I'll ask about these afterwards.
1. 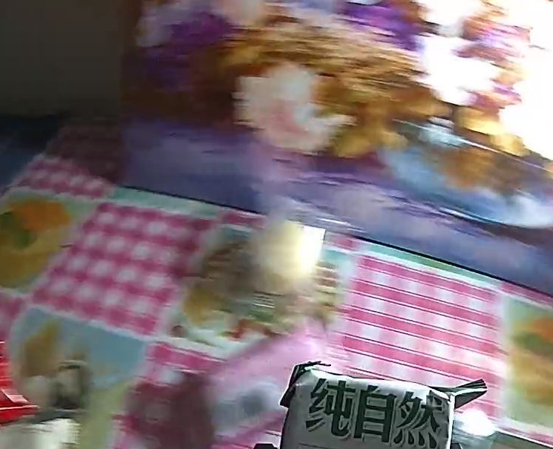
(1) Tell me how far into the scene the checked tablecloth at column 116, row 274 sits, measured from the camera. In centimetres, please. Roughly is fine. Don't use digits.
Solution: Thirty-five centimetres.
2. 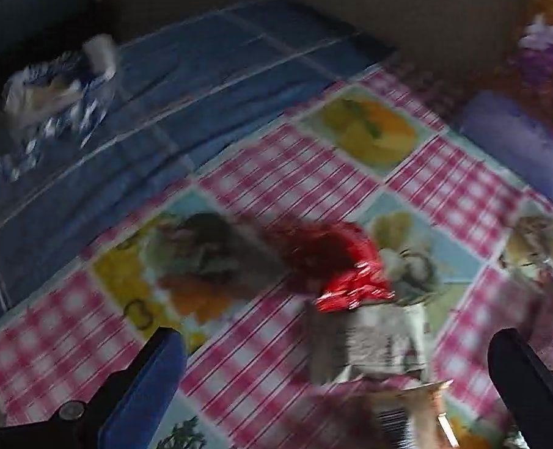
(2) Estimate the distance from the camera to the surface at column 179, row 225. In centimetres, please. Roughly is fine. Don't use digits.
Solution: Thirty-one centimetres.
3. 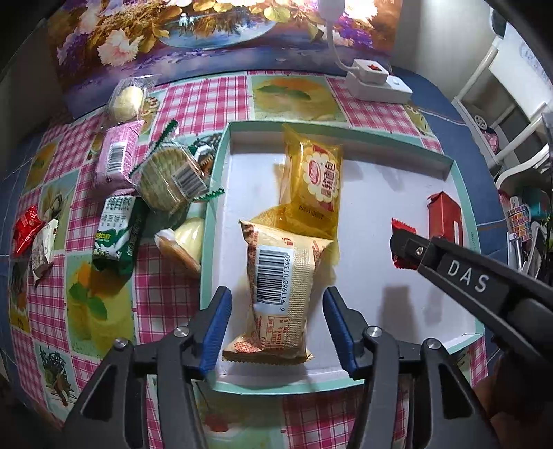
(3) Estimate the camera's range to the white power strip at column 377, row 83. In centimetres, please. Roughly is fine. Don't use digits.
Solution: Twenty-two centimetres.
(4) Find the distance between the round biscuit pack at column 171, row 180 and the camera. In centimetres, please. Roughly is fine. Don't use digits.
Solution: Fourteen centimetres.
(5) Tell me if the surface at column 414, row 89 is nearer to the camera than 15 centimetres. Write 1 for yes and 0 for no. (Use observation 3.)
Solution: 0
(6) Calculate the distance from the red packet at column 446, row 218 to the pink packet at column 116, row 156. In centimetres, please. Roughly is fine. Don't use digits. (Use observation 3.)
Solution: Thirty-five centimetres.
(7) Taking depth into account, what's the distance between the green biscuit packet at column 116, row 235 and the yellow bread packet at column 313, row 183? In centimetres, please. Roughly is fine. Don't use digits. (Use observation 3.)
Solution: Seventeen centimetres.
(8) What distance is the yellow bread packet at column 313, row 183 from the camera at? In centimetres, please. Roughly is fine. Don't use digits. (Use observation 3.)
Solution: Fifteen centimetres.
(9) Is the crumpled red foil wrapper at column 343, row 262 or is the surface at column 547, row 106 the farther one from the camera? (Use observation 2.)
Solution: The surface at column 547, row 106.
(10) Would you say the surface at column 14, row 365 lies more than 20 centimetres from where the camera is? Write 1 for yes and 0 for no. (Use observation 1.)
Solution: 1
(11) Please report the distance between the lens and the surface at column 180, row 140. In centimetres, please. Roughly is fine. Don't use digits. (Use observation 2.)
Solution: Thirty-seven centimetres.
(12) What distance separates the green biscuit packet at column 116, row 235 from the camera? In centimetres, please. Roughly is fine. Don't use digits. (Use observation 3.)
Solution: Fifteen centimetres.
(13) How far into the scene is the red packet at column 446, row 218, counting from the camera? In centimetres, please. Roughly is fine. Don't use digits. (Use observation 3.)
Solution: Seventeen centimetres.
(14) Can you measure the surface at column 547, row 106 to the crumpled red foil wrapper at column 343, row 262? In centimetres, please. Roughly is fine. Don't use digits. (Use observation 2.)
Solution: Twenty-nine centimetres.
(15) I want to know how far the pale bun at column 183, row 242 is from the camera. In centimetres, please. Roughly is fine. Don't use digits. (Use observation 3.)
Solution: Fourteen centimetres.
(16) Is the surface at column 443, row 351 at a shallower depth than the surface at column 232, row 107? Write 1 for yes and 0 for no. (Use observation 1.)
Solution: 1
